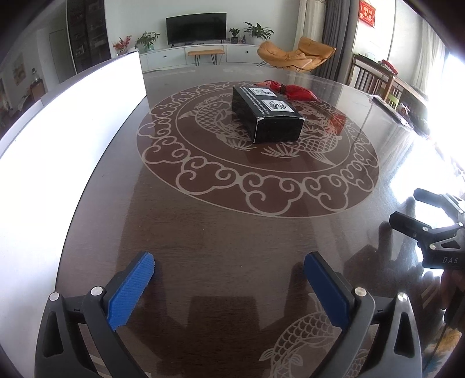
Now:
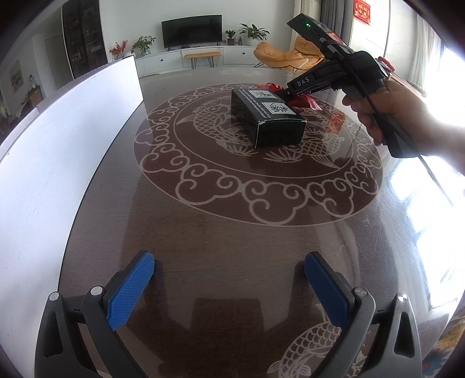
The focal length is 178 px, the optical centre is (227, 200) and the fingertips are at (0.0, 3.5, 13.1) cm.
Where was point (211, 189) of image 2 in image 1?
[210, 180]
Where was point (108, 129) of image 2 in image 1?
[111, 122]
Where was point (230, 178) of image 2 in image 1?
[228, 171]
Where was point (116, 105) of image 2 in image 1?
[120, 99]
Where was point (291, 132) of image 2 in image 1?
[289, 129]
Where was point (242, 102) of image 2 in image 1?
[242, 99]
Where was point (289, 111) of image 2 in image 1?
[287, 109]
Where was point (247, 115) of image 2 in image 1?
[247, 112]
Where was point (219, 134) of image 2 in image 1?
[220, 129]
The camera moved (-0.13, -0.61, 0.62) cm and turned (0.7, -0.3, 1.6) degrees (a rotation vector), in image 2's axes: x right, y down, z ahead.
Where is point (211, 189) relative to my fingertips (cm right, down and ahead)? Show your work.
In image 1: (210, 180)
Lens distortion: small
Corrected for the turn = (210, 180) rotated by (-0.7, 0.3, -1.6) degrees = (210, 183)
Disparity in y = 183 - 189 = -6 px, too small to triangulate
Estimated depth ≈ 15.0 cm
Right of the camera = (x - centre x) · depth / focal length = (211 - 227) · 15.0 / 178 = -1.3 cm
Down from the camera = (y - centre y) · depth / focal length = (189 - 200) · 15.0 / 178 = -0.9 cm
From the fingertips = (right, down, depth) - fingertips = (-1.3, -0.9, 15.0) - (0.0, 3.5, 13.1) = (-1.3, -4.4, 1.9) cm
Between the fingers? no
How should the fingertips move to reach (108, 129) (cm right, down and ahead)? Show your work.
In image 1: (111, 122)
Lens distortion: too large to triangulate
Estimated depth ≈ 18.3 cm
Right of the camera ≈ -15.7 cm
Down from the camera ≈ -9.4 cm
From the fingertips = (right, down, depth) - fingertips = (-15.7, -9.4, 18.3) - (0.0, 3.5, 13.1) = (-15.7, -12.9, 5.2) cm
Between the fingers? no
